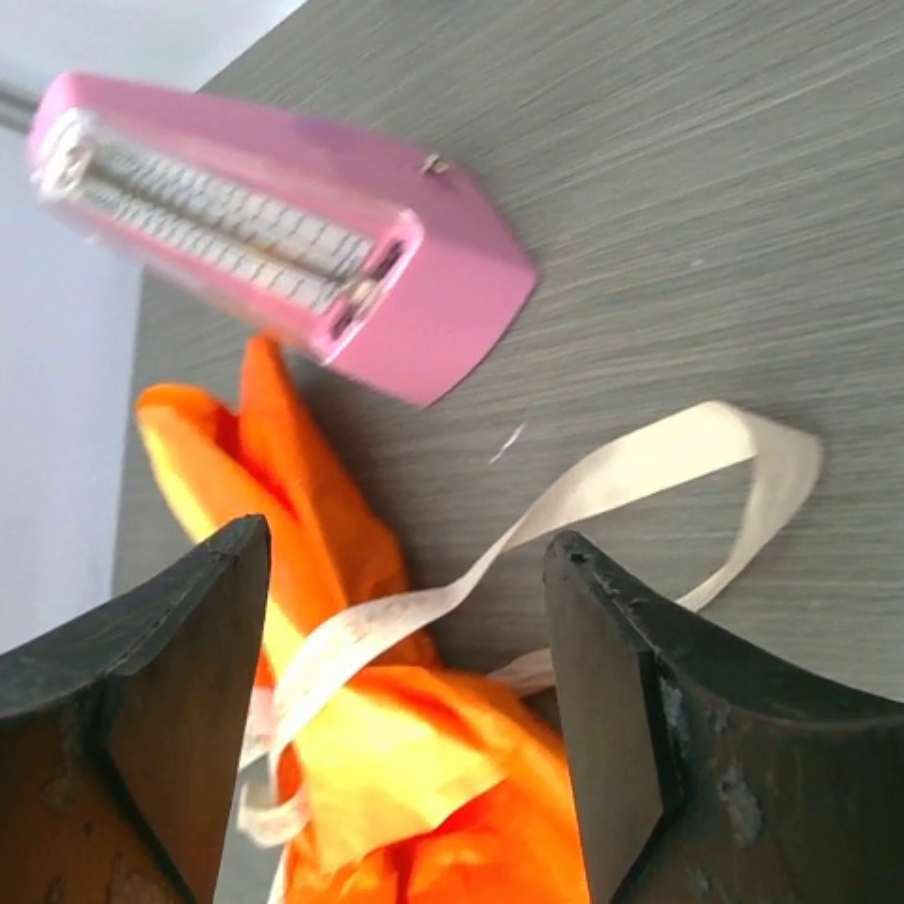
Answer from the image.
If I nudge the limp cream ribbon at (710, 437) horizontally to decrease its separation from the gripper, does it move left or right?
=> left
If you were aiming the camera, would you swing it left or right to put the limp cream ribbon at (710, 437) dead centre?
=> right
